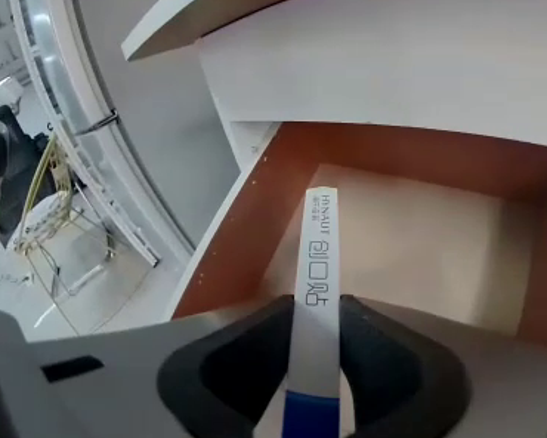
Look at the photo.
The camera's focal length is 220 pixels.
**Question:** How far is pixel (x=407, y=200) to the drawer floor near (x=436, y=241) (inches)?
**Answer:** About 2.2 inches.

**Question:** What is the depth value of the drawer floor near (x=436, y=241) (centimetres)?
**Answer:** Looks like 18.7 centimetres.

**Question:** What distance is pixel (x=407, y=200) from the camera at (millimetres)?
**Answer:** It's 218 millimetres away.

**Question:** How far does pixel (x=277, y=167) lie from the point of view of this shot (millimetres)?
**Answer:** It's about 243 millimetres away.

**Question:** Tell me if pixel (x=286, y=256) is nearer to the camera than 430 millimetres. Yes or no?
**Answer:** Yes

